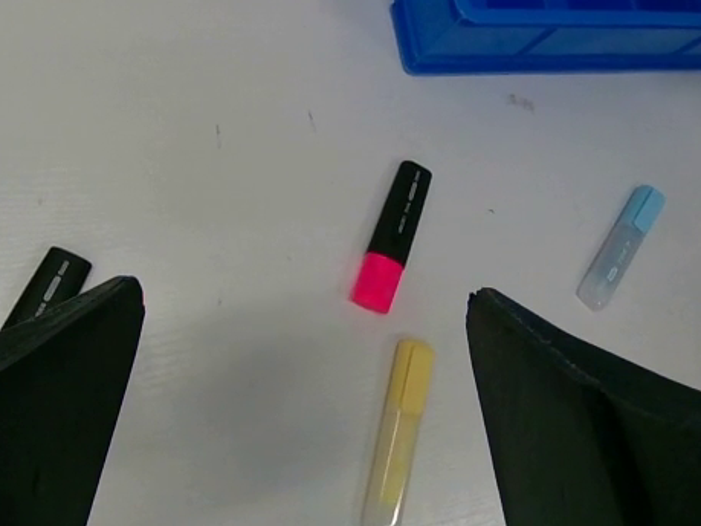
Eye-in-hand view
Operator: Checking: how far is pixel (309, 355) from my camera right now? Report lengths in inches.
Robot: Roughly 14.6in
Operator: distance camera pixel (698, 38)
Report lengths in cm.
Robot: Roughly 47.0cm
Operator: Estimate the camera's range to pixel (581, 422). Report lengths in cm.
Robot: Roughly 8.6cm
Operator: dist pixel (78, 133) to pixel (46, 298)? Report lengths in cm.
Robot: Roughly 9.8cm
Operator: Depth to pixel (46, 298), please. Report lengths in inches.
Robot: Roughly 12.2in
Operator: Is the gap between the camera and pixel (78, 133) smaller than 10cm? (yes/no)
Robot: No
